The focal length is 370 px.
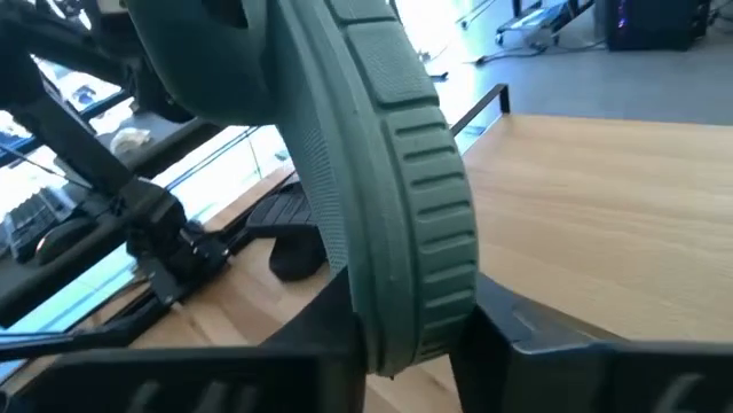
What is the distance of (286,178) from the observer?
783mm

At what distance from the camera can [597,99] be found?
237.8 centimetres

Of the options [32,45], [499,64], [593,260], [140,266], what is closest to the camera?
[593,260]

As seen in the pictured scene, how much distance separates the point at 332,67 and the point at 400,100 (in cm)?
1.4

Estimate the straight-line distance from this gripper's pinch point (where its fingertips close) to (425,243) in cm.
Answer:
4.2

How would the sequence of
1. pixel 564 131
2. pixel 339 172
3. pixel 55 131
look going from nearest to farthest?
pixel 339 172 < pixel 564 131 < pixel 55 131

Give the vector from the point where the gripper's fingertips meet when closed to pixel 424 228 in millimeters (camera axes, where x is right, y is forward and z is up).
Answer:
(-1, -41, 15)

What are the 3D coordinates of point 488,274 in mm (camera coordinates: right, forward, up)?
(78, 251, -45)

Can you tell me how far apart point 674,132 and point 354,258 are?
339 millimetres

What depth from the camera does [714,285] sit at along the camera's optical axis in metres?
0.197

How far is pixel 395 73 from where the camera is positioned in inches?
2.79

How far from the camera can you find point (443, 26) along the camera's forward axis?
12.710 ft

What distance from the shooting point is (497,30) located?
354.4 centimetres

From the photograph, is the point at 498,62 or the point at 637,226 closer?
the point at 637,226

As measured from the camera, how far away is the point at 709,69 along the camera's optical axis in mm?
2198

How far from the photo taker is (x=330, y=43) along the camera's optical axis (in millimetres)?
70

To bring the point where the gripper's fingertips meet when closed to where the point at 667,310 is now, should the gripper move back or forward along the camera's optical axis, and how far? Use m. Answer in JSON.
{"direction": "forward", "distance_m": 0.086}

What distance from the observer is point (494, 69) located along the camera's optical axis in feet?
10.440

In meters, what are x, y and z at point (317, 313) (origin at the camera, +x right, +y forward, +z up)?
(-0.010, 0.069, -0.020)

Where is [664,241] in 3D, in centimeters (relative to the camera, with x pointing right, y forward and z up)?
(17.9, 22.5, -2.0)

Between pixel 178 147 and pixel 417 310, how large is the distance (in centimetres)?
97.2

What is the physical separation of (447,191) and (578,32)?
4.003m

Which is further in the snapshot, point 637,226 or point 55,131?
point 55,131

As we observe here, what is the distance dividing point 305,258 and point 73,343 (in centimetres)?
34.8

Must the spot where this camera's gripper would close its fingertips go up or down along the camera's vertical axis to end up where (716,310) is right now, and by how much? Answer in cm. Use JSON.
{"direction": "down", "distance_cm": 3.4}

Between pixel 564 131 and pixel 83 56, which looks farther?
pixel 83 56

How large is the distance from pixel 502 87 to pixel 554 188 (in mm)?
141
